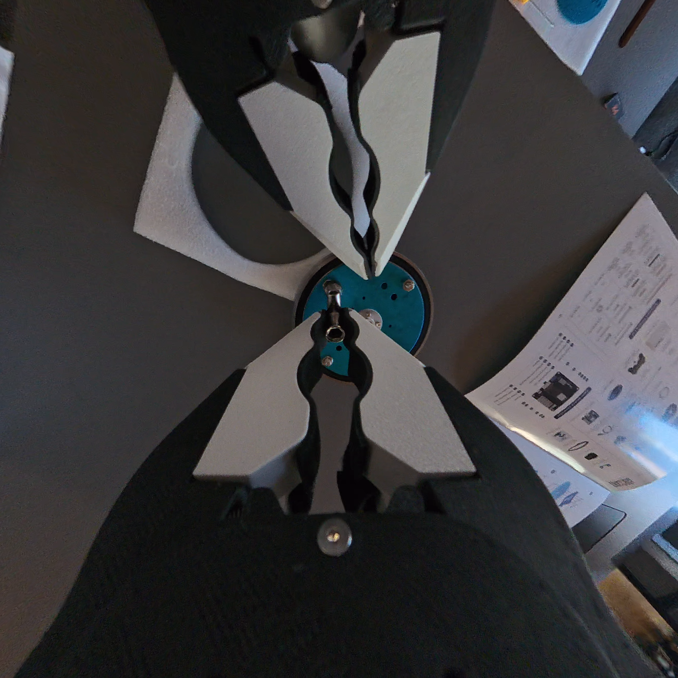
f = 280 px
Work out how far the point at column 101, row 560 is from the camera's viewpoint. Measure in cm.
Answer:
about 5.1 cm
dist the point at column 33, row 500 to the point at column 101, row 560? Measure in cm.
Answer:
about 27.9 cm
How far would I have to move to get from the point at column 143, row 470 to the point at column 123, row 417 in a straight line? Measure in cm.
Answer:
about 18.7 cm
What's the range from the camera to the point at column 352, row 639? Measure in cm.
Answer:
about 4.0 cm
nearer the camera? the point at column 123, row 417 or the point at column 360, row 134
Answer:
the point at column 360, row 134
What's the camera's distance to the point at column 33, row 500? Measure in cm.
Answer:
about 22.5 cm
what is distance of the point at column 143, row 470 to the camera
Measure in cm.
Answer:
about 6.5 cm
